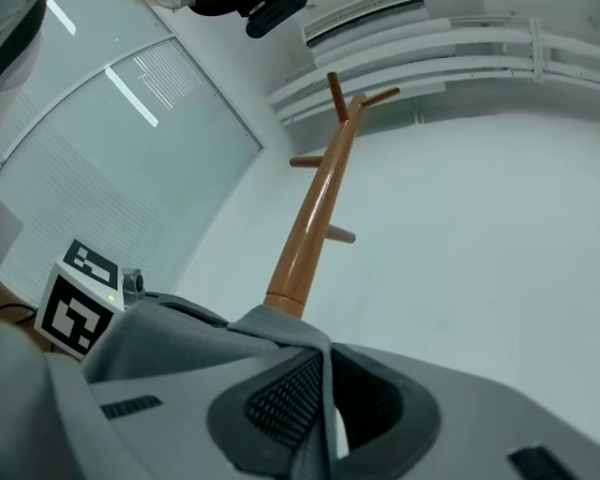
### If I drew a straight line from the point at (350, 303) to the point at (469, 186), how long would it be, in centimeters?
68.2 cm

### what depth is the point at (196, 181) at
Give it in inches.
39.3 in

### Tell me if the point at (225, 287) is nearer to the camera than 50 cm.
No

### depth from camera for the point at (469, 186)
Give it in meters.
0.571 m

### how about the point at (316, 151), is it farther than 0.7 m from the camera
Yes

